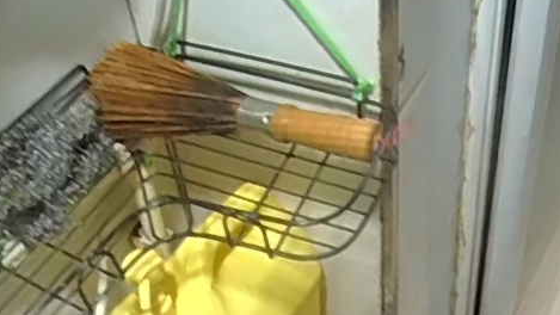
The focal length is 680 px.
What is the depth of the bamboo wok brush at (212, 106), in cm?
51.4
